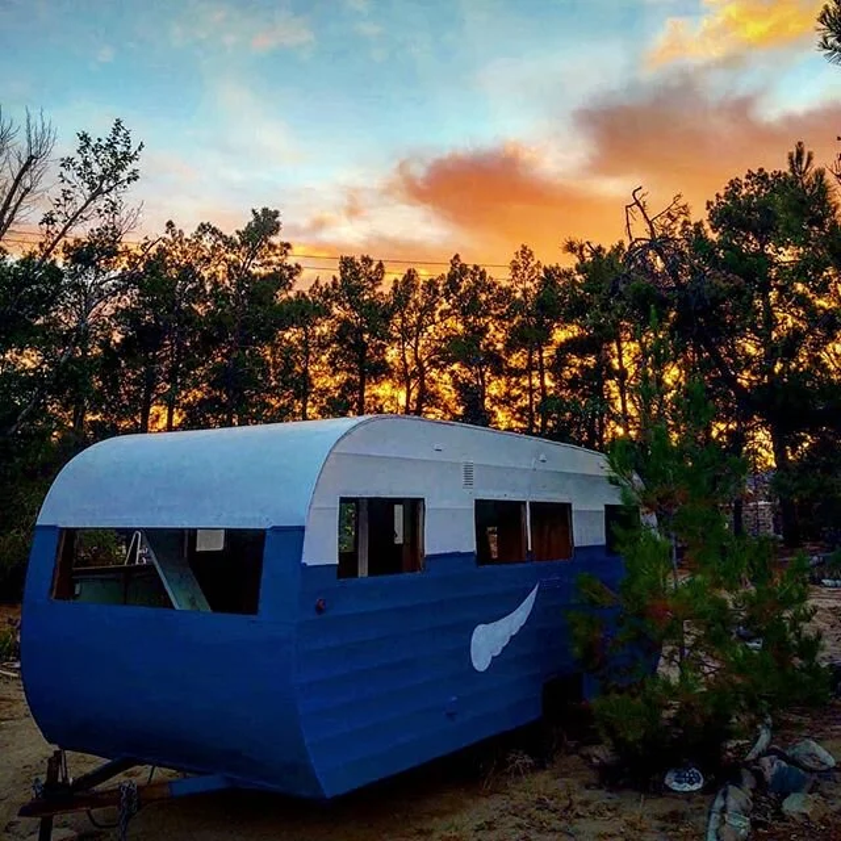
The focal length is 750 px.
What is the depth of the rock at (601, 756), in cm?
694.5
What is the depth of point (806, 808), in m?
5.54
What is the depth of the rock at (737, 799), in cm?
551.2
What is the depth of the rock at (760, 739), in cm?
649.8
